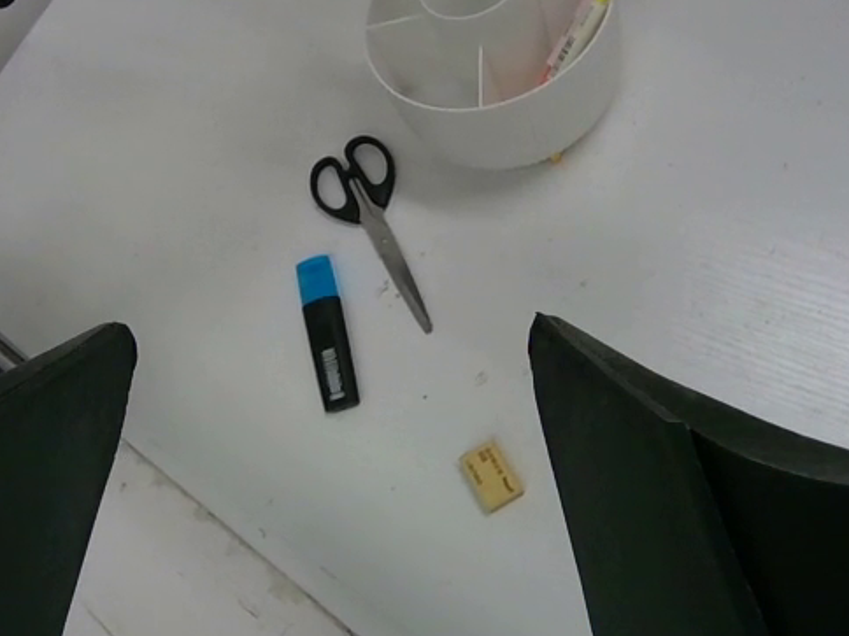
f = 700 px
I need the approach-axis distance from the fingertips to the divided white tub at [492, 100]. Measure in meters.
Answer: Roughly 0.236 m.
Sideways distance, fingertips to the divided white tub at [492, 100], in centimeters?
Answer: Right 8.5 cm.
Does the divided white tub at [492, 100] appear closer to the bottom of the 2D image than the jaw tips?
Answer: No.
